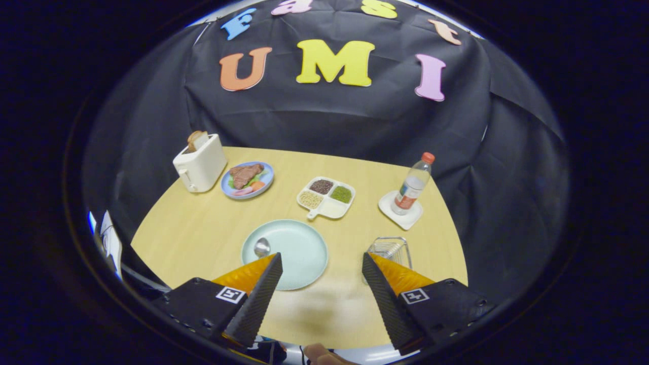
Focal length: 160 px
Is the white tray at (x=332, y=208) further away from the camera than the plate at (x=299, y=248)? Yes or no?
yes
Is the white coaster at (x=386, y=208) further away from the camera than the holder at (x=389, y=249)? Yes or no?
yes
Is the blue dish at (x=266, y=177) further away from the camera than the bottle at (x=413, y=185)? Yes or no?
yes
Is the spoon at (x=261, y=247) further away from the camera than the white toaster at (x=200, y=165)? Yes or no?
no
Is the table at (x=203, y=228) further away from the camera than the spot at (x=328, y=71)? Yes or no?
no
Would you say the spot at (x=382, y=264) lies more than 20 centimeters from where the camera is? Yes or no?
no
